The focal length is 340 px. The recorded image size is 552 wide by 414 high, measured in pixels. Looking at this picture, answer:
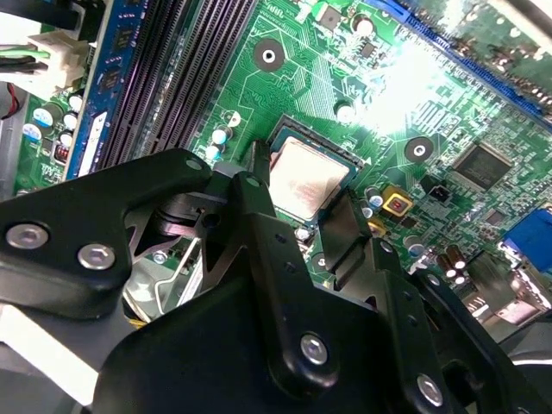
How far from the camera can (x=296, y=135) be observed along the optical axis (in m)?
0.143

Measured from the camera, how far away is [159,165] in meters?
0.098

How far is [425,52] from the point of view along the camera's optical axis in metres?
0.128

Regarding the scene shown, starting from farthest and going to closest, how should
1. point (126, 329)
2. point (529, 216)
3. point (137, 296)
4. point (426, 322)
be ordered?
point (137, 296) > point (529, 216) > point (426, 322) > point (126, 329)

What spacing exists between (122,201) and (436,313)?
10.0 cm

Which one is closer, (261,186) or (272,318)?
(272,318)

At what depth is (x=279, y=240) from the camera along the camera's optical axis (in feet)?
0.289

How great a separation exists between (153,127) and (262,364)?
113 mm

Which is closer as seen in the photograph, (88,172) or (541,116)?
(541,116)

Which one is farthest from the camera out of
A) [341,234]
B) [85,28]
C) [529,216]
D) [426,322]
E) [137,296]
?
[137,296]

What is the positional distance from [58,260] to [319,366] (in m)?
0.051

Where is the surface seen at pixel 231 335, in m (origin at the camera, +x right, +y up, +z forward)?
(-0.008, -0.025, 0.065)

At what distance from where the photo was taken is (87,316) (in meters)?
0.064

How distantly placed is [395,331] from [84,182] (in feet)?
0.267

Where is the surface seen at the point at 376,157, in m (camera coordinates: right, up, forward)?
(0.045, 0.021, 0.151)

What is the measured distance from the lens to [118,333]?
65 mm

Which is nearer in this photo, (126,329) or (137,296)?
(126,329)

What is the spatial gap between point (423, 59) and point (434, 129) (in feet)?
0.096

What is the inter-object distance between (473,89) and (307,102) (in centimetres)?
6.5

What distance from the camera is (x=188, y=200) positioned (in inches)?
4.14

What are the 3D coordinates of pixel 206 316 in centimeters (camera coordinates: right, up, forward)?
(-1.3, -2.2, 6.7)

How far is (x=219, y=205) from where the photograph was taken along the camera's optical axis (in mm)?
110

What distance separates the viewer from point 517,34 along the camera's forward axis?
6.2 centimetres
